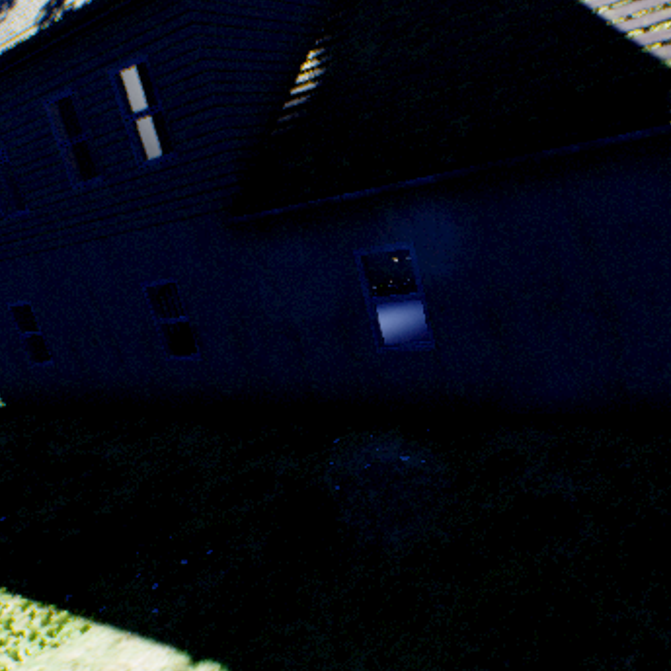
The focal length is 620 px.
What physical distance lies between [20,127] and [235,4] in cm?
530

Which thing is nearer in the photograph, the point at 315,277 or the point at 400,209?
the point at 400,209

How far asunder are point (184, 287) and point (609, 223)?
7.51 meters

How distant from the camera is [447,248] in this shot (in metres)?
8.25

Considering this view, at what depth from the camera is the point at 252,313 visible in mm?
10829

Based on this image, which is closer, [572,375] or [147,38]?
[572,375]

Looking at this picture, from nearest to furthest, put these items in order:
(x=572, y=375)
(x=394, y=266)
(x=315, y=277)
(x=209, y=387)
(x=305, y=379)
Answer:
(x=572, y=375)
(x=315, y=277)
(x=305, y=379)
(x=209, y=387)
(x=394, y=266)

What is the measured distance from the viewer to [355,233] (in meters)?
9.05

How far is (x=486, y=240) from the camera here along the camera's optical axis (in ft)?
25.8

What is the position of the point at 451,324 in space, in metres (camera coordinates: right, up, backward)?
(1.66, 0.15, -8.59)

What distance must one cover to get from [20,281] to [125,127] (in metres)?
5.55

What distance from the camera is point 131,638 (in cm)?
588

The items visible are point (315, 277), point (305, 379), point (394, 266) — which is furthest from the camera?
point (394, 266)

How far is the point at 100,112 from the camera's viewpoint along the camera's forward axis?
11.4m

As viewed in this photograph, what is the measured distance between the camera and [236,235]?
10448mm

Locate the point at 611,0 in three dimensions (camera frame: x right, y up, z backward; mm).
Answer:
(3471, 4174, -7514)

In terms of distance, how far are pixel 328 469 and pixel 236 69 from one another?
643cm

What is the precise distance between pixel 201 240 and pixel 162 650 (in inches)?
274

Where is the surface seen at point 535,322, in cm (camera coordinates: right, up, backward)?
(262, 17, -783)

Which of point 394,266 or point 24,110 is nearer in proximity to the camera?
point 24,110

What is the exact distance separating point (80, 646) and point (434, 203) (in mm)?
6245

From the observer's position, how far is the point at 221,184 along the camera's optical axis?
10.3 m

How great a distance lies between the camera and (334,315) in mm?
9779
